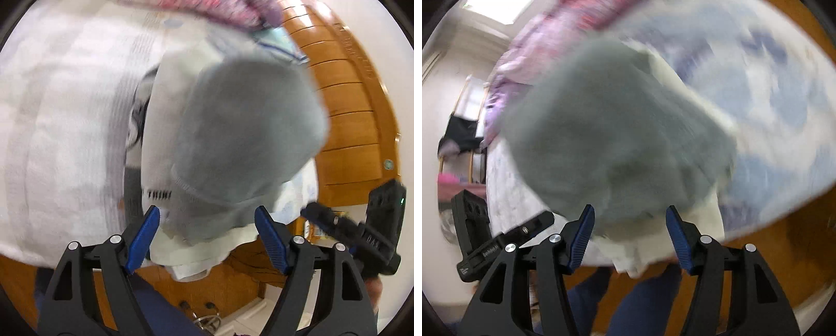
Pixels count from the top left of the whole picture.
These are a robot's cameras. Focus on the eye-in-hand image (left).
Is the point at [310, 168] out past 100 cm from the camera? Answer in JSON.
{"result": false}

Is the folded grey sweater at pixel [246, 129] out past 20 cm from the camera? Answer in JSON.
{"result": false}

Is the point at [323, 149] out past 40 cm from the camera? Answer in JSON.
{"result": true}

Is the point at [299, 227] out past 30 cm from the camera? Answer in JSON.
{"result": true}

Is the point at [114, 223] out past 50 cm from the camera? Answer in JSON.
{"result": false}

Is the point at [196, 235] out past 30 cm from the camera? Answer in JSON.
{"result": false}

